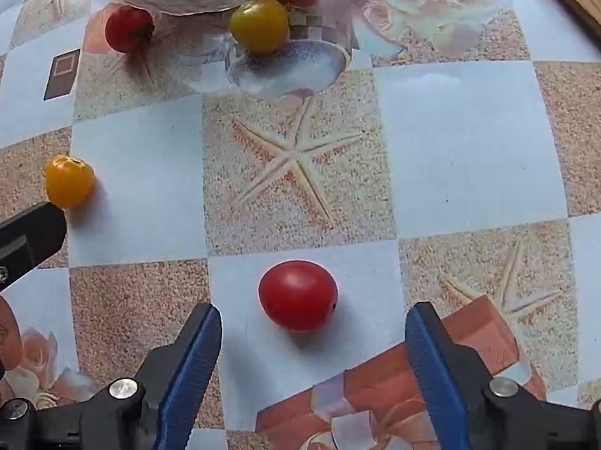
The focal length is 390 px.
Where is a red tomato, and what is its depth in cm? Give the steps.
Pixel: (298, 295)
Opposite edges: (261, 276), (333, 312)
Size in the image = √((333 - 261)² + (312 - 276)²) = 80 px
True size ≈ 2.4 cm
Distance = focal length · true size / size in the image = 390 · 2.4 / 80 = 11.7 cm
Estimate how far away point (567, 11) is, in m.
0.13
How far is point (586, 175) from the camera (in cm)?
12.1
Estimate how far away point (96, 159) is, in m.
0.14
